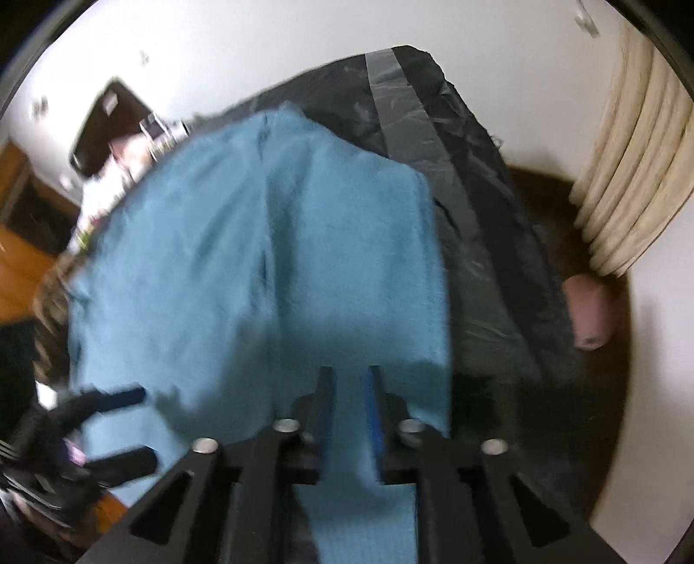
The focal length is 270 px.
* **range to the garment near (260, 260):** 0.211 meters
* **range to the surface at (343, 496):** 0.143 meters
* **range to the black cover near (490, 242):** 0.166 meters
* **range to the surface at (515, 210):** 0.172 meters
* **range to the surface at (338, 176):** 0.211 meters
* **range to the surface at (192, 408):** 0.189 meters
